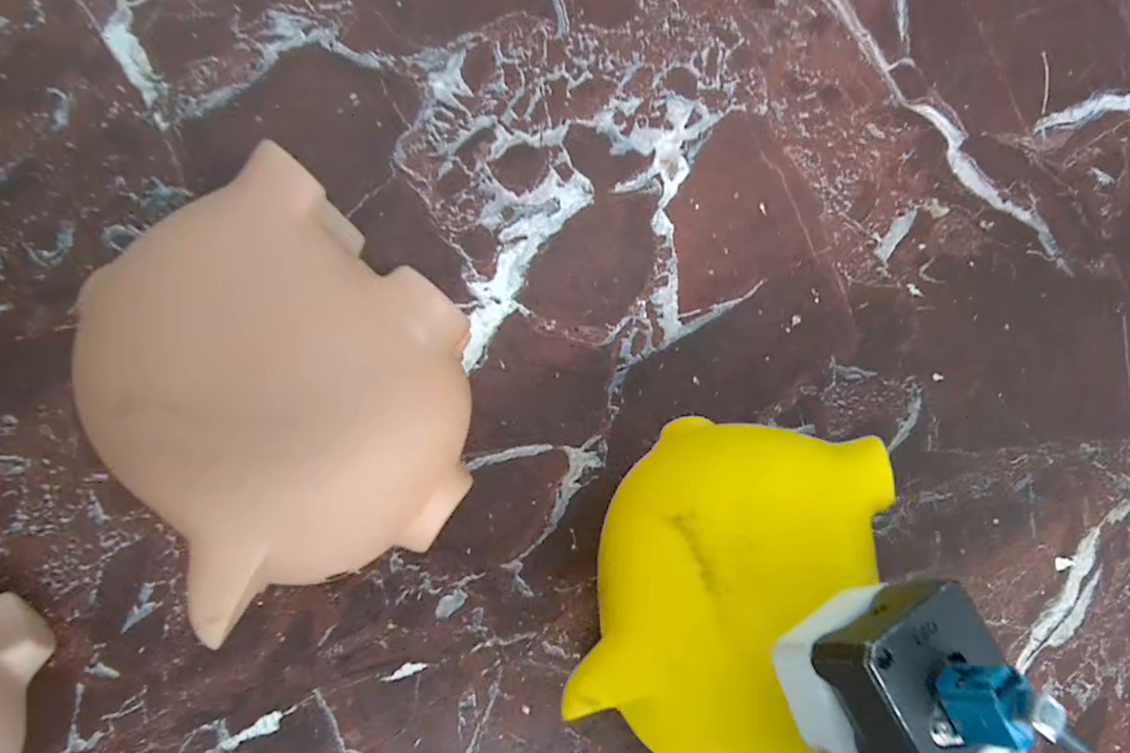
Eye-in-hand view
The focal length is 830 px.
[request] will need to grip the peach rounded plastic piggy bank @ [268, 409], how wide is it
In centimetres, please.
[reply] That'd be about 10.1 centimetres.
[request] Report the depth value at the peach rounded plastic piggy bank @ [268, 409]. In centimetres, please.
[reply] Roughly 21.9 centimetres from the viewpoint.
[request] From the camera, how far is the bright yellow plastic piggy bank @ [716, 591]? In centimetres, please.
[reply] I'd estimate 25.6 centimetres.
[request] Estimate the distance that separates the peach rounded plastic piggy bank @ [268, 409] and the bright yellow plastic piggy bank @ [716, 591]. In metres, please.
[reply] It's about 0.138 metres.
